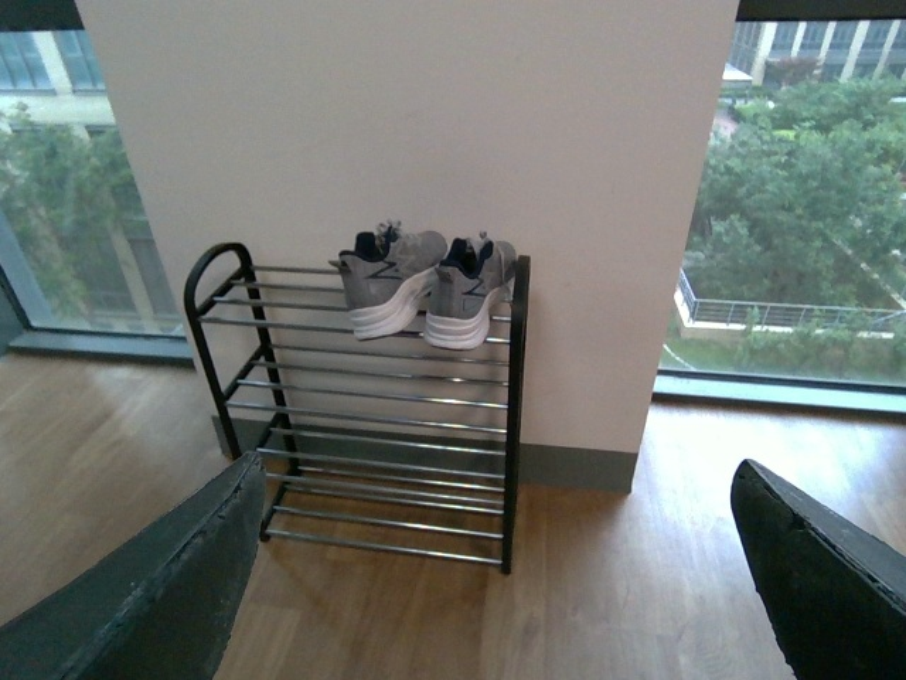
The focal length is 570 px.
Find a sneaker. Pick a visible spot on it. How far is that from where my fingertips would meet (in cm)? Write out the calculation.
Where the fingertips would meet: pixel (497, 473), depth ≈ 10.0 cm
Sneaker: pixel (476, 269), depth ≈ 70.4 cm
Ahead = object depth − fingertip depth = 70.4 − 10.0 = 60.4 cm
Right of the fingertips ≈ 2.1 cm
Down from the fingertips ≈ -11.8 cm
Straight-line distance = √(ahead² + right² + down²) = √(60.4² + 2.1² + (-11.8)²) = 61.6 cm
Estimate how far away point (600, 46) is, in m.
0.652
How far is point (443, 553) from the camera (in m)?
1.029
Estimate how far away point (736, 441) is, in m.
1.196
